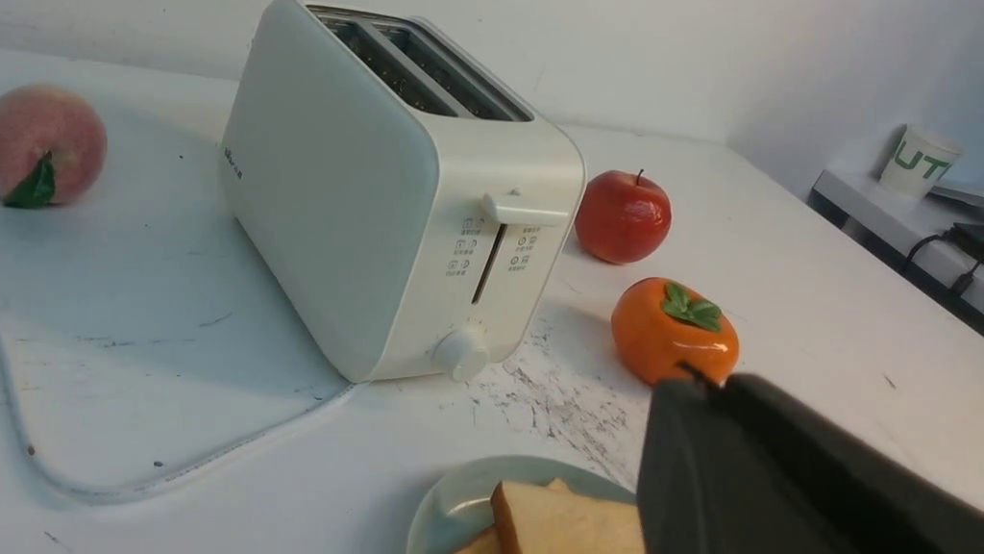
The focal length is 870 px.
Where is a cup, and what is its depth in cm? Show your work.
Location: (919, 160)
Edge pixels: (903, 195), (934, 137)
Size in pixels = sqrt((934 - 903)^2 + (195 - 137)^2) = 66 px
Physical size: about 8.5 cm
Distance from the camera = focal length * physical size / size in pixels = 870 * 8.5 / 66 = 112.0 cm
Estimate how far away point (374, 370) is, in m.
0.465
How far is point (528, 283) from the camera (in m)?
0.481
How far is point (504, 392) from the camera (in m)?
0.526
